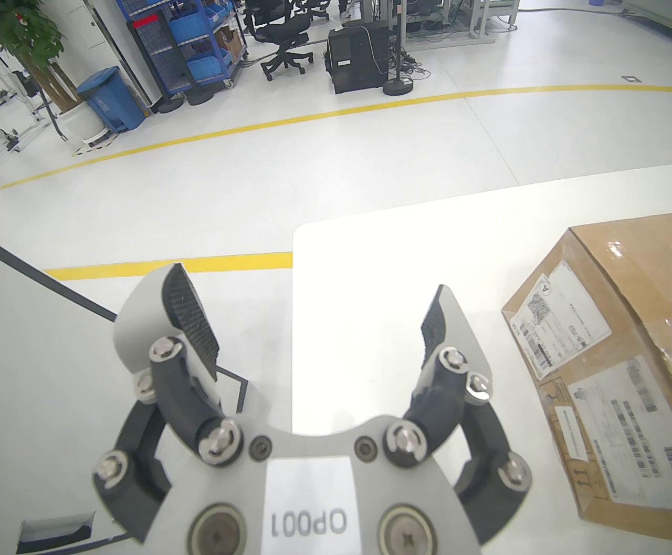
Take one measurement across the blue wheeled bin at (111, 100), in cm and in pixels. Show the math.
Real size ≈ 41.5 cm
Opposite edges: (95, 112), (131, 92)
Apparent size = √((131 − 95)² + (112 − 92)²) = 41 px
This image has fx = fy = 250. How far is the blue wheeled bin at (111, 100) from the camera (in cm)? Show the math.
Depth = focal length × real size / apparent size = 250 × 41.5 / 41 = 253.0 cm
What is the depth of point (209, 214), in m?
1.572
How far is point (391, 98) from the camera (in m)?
2.008
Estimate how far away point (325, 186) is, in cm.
153.9
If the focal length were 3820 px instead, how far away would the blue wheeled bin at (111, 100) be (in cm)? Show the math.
Depth = focal length × real size / apparent size = 3820 × 41.5 / 41 = 3866.6 cm
